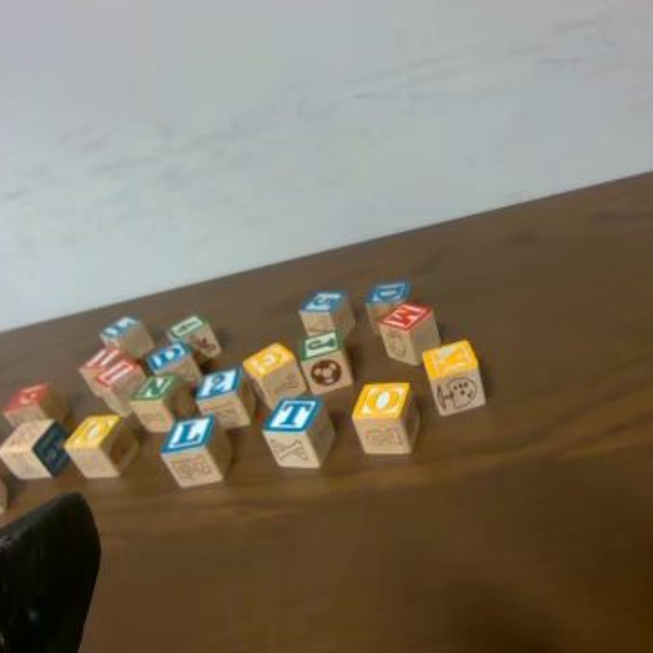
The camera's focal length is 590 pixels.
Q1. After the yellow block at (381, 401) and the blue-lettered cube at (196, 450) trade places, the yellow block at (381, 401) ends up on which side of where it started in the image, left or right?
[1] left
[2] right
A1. [1]

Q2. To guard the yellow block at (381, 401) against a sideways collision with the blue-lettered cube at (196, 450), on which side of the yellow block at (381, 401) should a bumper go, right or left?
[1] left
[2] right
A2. [1]

